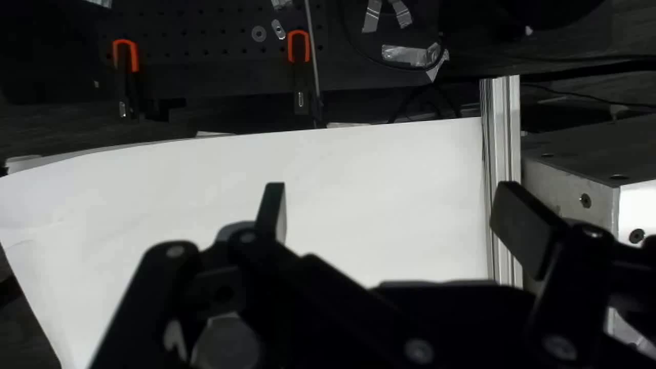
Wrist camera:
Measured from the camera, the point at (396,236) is 23.8 in away.
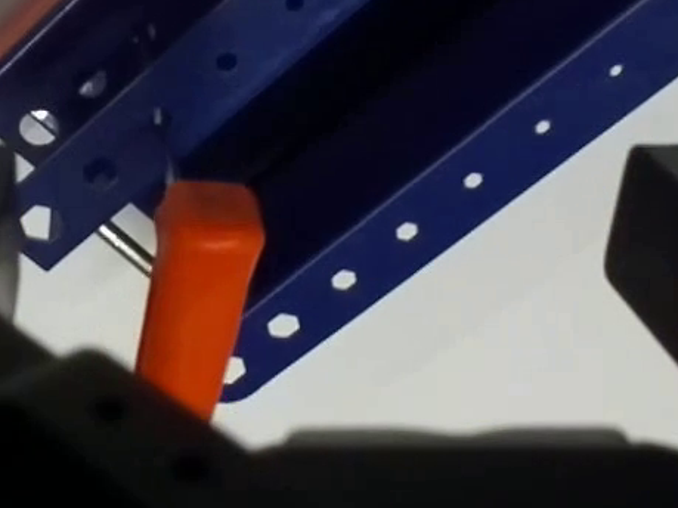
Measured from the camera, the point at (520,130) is 11.3 in away.
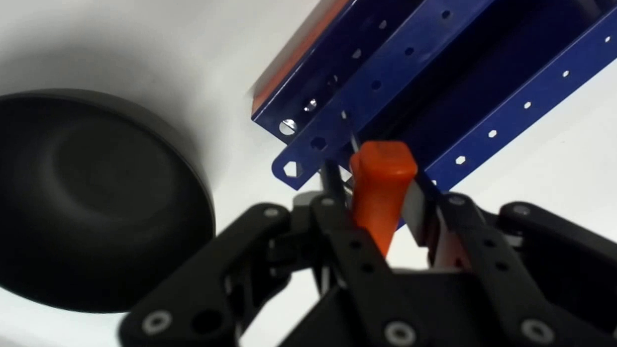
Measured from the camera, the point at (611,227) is 14.2 in away.
